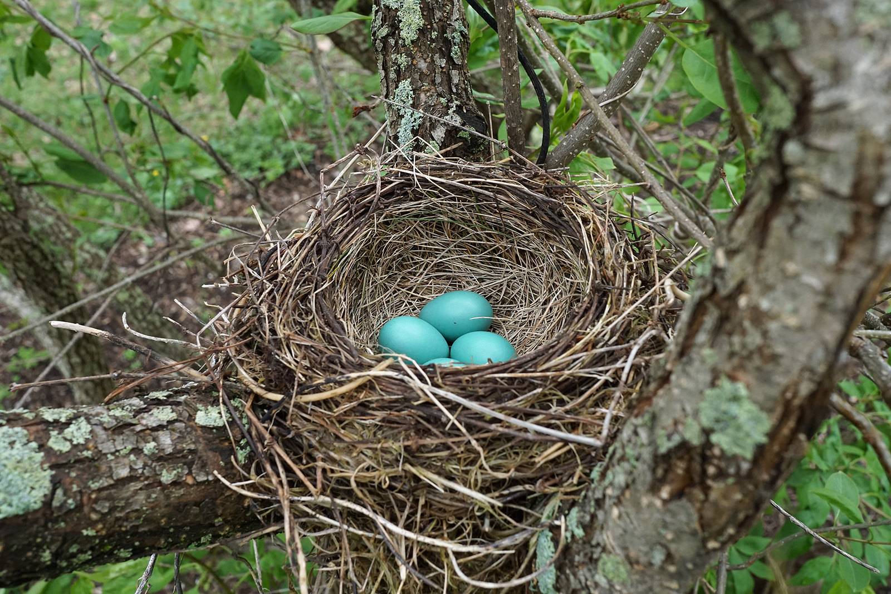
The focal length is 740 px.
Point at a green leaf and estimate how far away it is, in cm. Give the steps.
Position in the image: (709, 77)
Endpoints: (684, 53), (757, 107)
Size in the image = √((757 - 684)² + (107 - 53)²) = 91 px
True size ≈ 3.9 cm
Depth = focal length · true size / size in the image = 740 · 3.9 / 91 = 31.7 cm
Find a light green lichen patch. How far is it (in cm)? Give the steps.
Position in the image: (733, 418)
Endpoints: (713, 387), (754, 452)
Size in the image = √((754 - 713)² + (452 - 387)²) = 77 px
True size ≈ 2.1 cm
Depth = focal length · true size / size in the image = 740 · 2.1 / 77 = 20.2 cm
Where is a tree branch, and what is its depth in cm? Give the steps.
Position in the image: (610, 93)
Endpoints: (554, 168), (663, 26)
Size in the image = √((663 - 554)² + (168 - 26)²) = 179 px
True size ≈ 9.7 cm
Depth = focal length · true size / size in the image = 740 · 9.7 / 179 = 40.1 cm
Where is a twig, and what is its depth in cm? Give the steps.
Position in the image: (130, 347)
Endpoints: (53, 320), (210, 380)
Size in the image = √((210 - 53)² + (380 - 320)²) = 168 px
True size ≈ 7.4 cm
Depth = focal length · true size / size in the image = 740 · 7.4 / 168 = 32.6 cm
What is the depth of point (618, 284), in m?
0.356
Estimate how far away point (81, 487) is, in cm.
27.0
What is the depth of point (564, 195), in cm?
41.5
